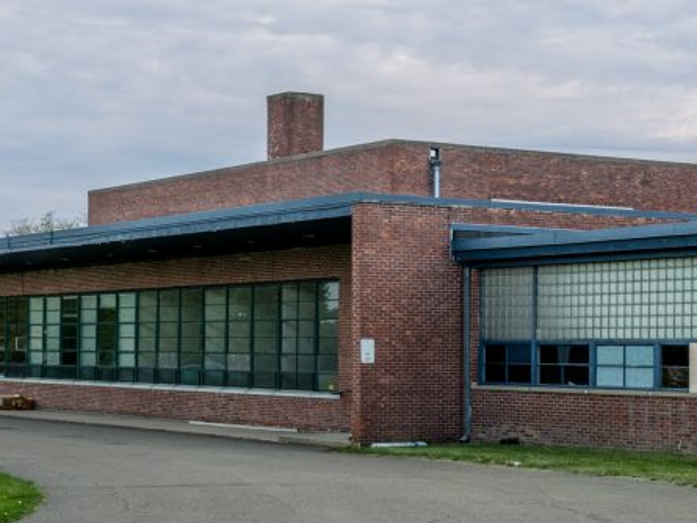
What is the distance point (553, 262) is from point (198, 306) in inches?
462

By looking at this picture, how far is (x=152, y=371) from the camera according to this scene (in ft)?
125

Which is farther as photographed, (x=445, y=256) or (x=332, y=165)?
(x=332, y=165)

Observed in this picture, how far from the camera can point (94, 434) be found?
3064 centimetres

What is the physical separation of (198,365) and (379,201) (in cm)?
1041

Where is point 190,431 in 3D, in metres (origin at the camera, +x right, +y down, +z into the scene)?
(-3.26, 3.50, 32.05)

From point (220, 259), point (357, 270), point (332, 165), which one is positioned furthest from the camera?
point (332, 165)

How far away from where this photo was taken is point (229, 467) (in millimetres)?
22634

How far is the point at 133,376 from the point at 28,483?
19.1 meters

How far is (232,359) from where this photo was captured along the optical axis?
3492 centimetres

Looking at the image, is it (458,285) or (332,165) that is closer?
(458,285)

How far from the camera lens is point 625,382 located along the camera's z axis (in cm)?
2601

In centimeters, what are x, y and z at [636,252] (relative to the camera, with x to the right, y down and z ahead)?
(472, -14, 2562)

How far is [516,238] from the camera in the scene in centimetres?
2767

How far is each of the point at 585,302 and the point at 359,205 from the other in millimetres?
4223

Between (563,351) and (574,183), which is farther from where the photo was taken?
(574,183)

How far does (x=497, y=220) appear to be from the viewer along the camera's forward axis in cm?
3107

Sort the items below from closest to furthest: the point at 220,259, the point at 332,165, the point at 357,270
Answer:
the point at 357,270, the point at 220,259, the point at 332,165

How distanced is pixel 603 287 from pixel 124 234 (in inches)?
463

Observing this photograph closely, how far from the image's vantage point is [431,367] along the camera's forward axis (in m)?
28.0

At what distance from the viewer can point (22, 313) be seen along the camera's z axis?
4418cm

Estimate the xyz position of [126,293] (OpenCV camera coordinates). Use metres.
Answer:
(-5.62, 0.81, 39.29)

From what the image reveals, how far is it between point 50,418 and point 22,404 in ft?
16.7
